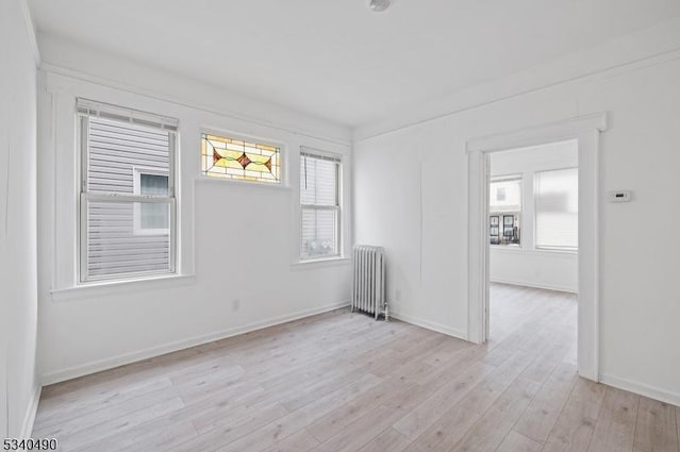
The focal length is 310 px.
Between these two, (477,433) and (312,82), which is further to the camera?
(312,82)

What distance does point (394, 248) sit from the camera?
13.4 ft

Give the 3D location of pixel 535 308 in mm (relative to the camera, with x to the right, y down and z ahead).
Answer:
(2893, 1226, 4519)

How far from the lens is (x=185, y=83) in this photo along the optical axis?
3.09 m

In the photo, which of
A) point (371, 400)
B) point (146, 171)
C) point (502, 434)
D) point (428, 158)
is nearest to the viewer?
point (502, 434)

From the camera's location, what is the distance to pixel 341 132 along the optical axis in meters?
4.51

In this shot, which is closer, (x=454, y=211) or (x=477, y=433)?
(x=477, y=433)

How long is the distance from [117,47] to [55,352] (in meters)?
2.53

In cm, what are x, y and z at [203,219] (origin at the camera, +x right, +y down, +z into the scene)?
(-142, -7, 321)

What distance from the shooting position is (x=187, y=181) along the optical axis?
10.2 ft

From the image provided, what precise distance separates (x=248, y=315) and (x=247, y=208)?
1.24m

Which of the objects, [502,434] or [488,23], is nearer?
[502,434]

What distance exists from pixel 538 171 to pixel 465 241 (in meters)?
3.90

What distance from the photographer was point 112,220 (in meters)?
2.77

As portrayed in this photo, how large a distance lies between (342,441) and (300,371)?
912 millimetres

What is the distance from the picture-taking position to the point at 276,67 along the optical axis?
9.43 ft

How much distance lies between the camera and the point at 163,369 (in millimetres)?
2665

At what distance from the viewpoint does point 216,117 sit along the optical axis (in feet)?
10.9

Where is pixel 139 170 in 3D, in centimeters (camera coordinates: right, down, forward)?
(-189, -52, 291)

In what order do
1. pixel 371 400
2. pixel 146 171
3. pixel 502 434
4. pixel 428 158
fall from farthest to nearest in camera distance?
pixel 428 158
pixel 146 171
pixel 371 400
pixel 502 434

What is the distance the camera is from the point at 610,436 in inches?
72.7

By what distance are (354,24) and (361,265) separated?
113 inches

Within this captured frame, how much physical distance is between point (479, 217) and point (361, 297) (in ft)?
6.19
